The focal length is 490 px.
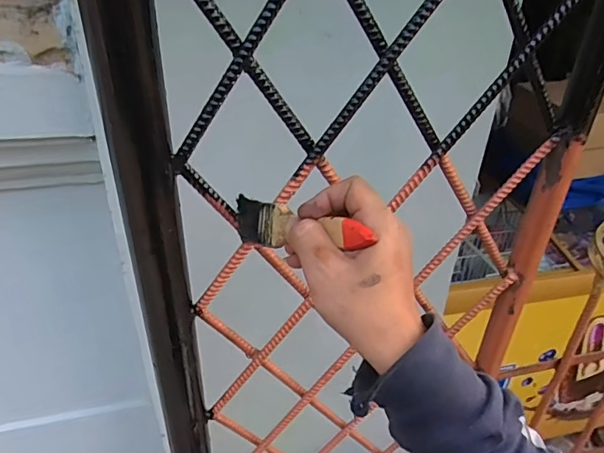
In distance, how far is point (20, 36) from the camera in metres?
0.45

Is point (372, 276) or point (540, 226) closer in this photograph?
point (372, 276)

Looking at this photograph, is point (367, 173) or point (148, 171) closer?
point (148, 171)

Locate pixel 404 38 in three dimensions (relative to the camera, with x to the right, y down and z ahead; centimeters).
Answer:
(8.0, -14.7, 37.9)

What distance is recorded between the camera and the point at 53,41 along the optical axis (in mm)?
455

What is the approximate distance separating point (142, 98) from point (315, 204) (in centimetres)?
15.3

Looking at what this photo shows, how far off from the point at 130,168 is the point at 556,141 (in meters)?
0.39

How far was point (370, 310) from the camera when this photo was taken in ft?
0.94

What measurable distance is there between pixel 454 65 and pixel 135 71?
388 mm

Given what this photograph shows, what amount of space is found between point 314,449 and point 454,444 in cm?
45.9

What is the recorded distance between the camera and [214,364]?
0.59 m

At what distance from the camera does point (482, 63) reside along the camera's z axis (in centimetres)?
54.6

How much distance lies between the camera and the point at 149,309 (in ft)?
1.50

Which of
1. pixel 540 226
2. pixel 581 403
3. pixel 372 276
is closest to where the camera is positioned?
pixel 372 276

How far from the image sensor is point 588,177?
4.852ft

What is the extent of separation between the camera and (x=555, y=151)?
471 millimetres

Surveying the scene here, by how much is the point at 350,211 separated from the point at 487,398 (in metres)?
0.14

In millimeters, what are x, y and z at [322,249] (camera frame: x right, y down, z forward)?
(13, 14, 299)

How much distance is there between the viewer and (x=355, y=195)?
312 mm

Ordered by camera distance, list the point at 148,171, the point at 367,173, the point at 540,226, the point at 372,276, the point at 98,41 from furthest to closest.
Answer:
the point at 367,173
the point at 540,226
the point at 148,171
the point at 98,41
the point at 372,276

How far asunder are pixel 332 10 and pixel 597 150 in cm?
127.4

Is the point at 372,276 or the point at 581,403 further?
the point at 581,403

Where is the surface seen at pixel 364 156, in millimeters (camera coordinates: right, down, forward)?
(75, -83, 576)
